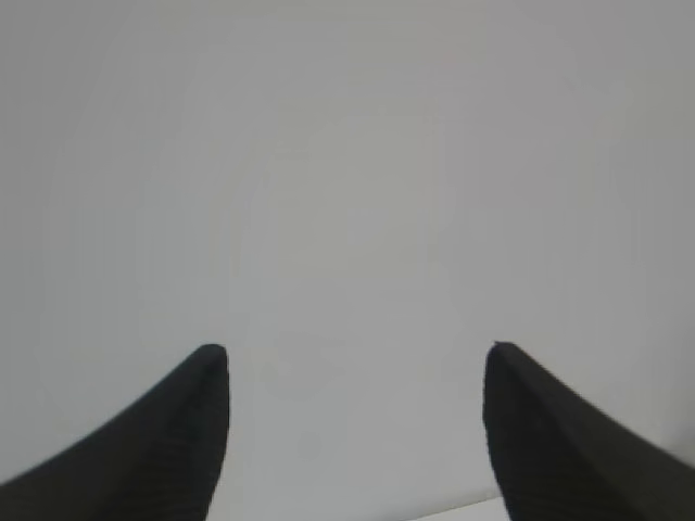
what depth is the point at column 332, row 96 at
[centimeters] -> Around 51.5 cm.
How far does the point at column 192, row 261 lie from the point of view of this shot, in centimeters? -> 51.7 cm from the camera.
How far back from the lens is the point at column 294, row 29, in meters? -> Close to 0.485 m.
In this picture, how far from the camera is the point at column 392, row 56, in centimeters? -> It's about 52.1 cm away.
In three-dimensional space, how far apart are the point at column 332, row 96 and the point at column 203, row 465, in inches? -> ~17.8 in
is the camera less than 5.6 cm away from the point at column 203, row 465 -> No
